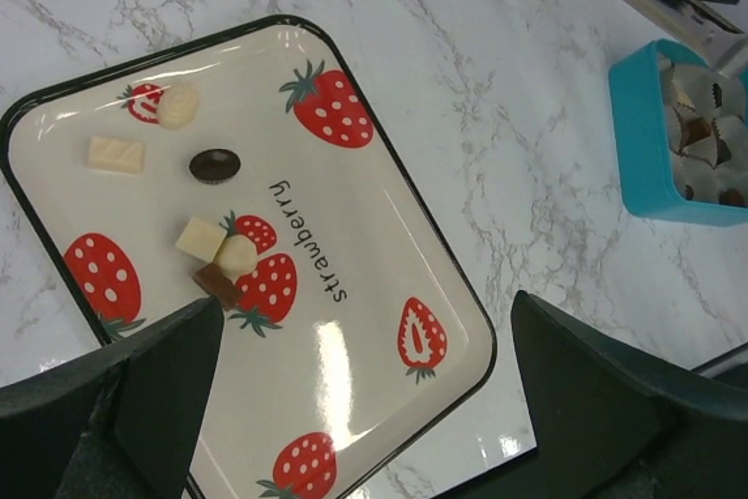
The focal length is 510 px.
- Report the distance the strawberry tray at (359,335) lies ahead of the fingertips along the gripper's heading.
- 126 millimetres
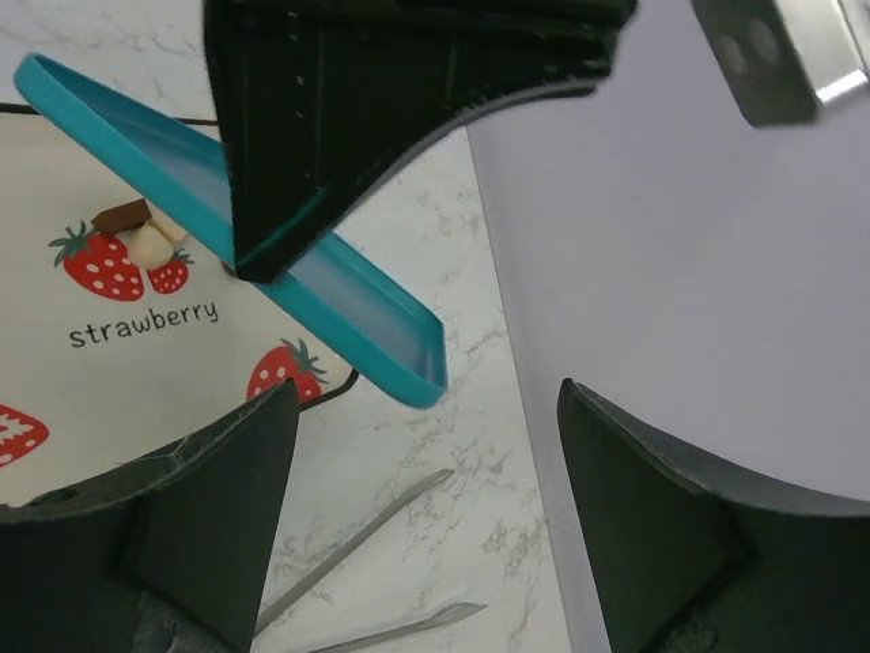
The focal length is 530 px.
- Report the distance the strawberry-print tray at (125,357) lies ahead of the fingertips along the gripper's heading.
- 149 millimetres
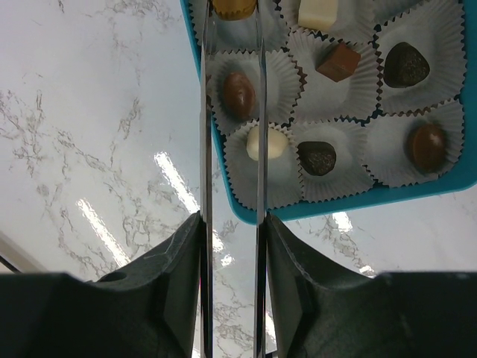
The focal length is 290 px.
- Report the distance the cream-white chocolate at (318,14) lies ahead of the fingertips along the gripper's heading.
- 139 millimetres
